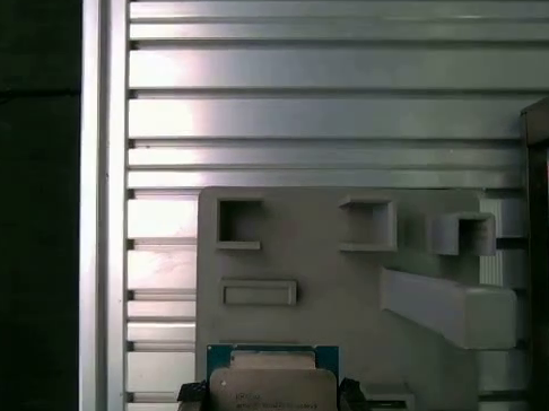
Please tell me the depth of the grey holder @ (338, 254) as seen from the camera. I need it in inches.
13.7 inches.

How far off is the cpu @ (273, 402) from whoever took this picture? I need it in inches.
5.7 inches.

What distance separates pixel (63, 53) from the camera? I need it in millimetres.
1199 millimetres.

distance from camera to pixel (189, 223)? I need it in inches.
13.7 inches.

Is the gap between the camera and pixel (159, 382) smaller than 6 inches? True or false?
False.

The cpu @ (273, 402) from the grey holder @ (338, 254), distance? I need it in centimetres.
21.1 centimetres.

